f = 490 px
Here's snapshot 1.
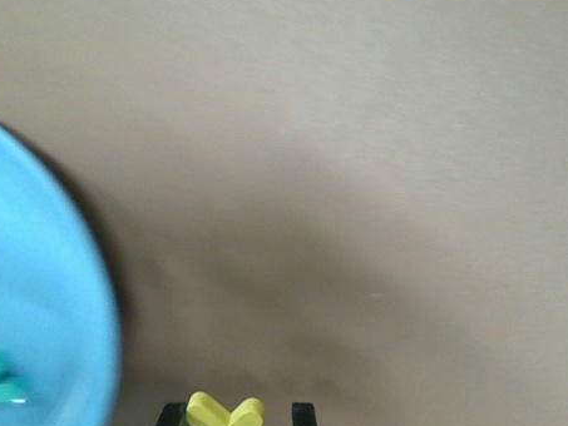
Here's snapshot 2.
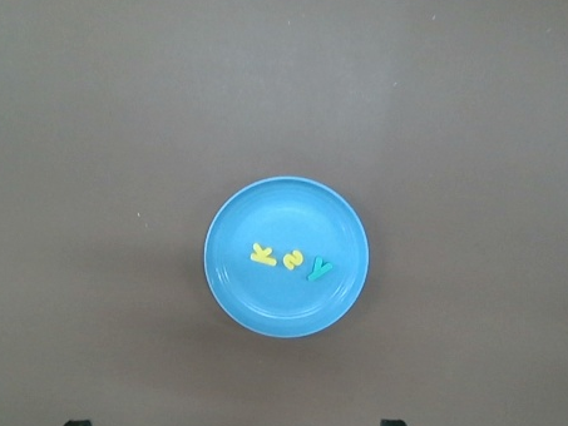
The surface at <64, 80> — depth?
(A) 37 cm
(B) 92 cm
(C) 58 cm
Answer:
C
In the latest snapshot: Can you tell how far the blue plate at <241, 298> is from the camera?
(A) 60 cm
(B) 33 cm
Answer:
A
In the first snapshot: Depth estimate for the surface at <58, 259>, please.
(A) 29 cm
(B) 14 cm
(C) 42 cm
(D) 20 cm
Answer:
D
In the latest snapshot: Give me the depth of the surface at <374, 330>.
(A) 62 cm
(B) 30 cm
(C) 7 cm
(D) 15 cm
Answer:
A
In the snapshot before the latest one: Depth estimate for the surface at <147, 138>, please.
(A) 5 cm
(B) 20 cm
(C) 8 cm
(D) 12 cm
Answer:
B
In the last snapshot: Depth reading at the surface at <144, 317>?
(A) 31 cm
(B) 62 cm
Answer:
B
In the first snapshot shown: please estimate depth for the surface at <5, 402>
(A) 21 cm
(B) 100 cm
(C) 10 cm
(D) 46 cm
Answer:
A
